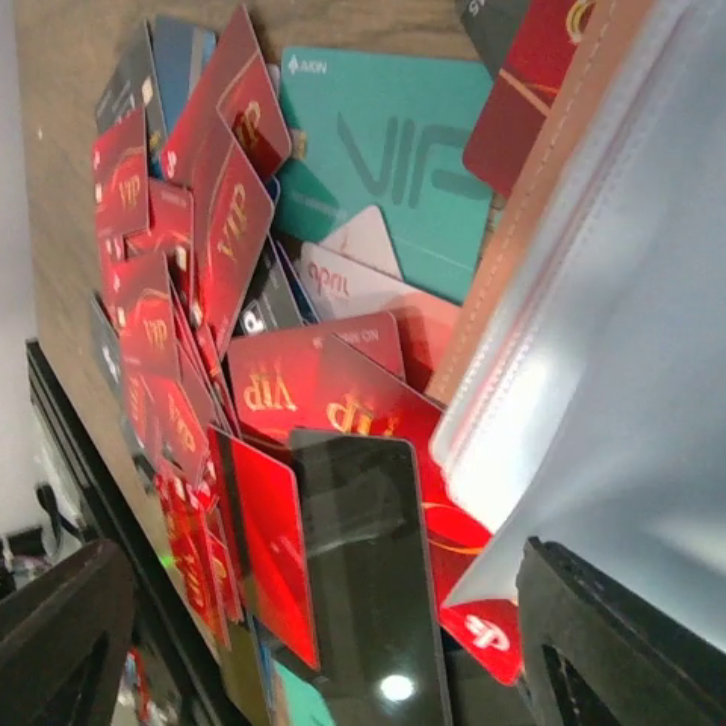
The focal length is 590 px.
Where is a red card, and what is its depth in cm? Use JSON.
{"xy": [118, 155], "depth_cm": 29.0}
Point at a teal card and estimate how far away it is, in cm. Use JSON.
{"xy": [381, 124], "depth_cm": 14.9}
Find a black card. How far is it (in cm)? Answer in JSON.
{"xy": [132, 86], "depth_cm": 26.6}
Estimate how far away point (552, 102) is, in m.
0.110
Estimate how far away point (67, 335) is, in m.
0.458
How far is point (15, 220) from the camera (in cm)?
53.9
